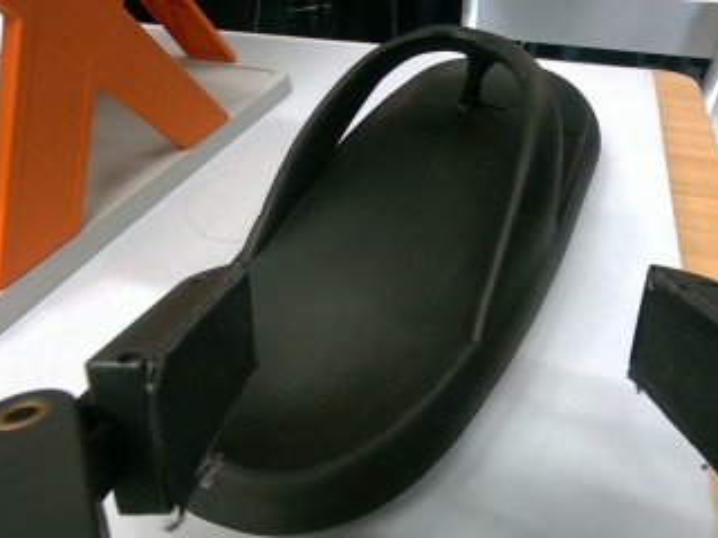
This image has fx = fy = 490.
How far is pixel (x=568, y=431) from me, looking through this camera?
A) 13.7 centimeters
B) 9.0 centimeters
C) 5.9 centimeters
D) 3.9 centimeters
A
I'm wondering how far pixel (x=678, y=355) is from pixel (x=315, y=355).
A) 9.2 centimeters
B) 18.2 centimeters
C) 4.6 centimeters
A
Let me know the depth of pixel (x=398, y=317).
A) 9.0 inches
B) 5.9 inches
B
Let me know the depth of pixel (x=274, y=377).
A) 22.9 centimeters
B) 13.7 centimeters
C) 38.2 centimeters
B
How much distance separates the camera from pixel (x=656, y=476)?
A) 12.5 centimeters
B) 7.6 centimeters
A
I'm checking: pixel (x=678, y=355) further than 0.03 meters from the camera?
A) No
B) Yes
B
